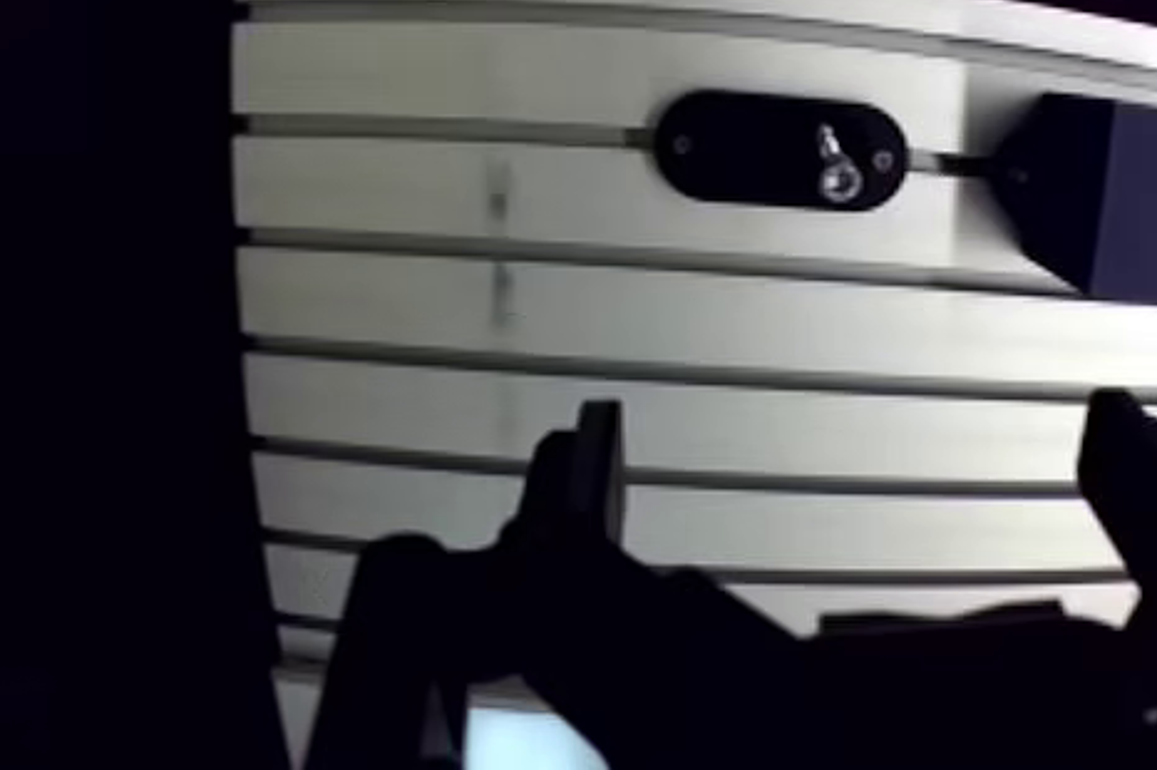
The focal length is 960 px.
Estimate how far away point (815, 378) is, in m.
0.424
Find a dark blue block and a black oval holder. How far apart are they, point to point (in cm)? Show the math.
Dark blue block: at (1143, 204), depth: about 32.9 cm
Black oval holder: at (780, 150), depth: about 38.0 cm
Difference across the image: about 13.7 cm
Depth difference = 38.0 - 32.9 = 5.1 cm
Total distance = sqrt(difference across the image^2 + depth difference^2) = sqrt(13.7^2 + 5.1^2) = 14.6 cm
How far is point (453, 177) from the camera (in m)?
0.390
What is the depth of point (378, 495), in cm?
42.9
